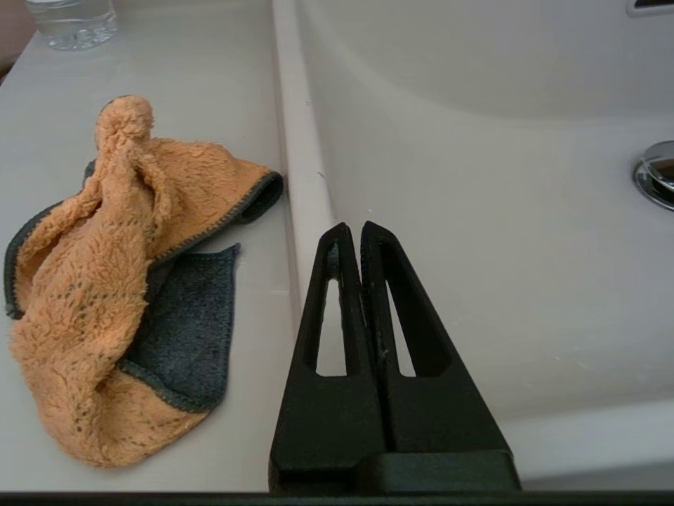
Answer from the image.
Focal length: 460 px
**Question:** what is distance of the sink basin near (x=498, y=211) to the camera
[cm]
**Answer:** Around 31.5 cm.

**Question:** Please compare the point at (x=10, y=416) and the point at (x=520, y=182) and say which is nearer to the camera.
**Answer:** The point at (x=10, y=416).

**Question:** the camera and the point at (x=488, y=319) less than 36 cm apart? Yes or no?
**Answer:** Yes.

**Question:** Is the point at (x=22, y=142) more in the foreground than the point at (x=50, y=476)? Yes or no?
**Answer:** No.

